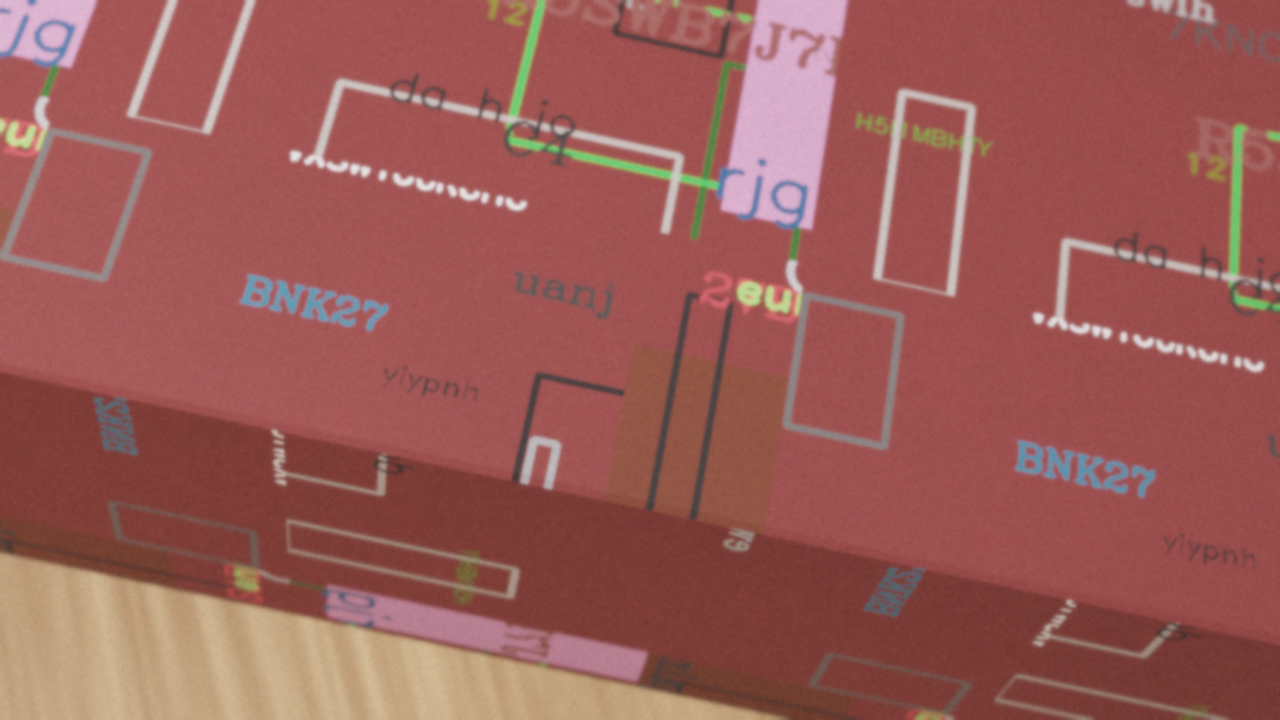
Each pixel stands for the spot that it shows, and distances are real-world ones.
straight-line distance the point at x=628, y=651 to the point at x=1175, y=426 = 80 millimetres
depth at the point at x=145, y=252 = 251 millimetres
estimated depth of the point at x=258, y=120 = 262 millimetres
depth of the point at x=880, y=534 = 246 millimetres
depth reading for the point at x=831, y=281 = 262 millimetres
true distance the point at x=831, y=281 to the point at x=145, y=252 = 85 millimetres
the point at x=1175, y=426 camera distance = 259 millimetres
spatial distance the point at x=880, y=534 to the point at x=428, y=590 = 66 millimetres
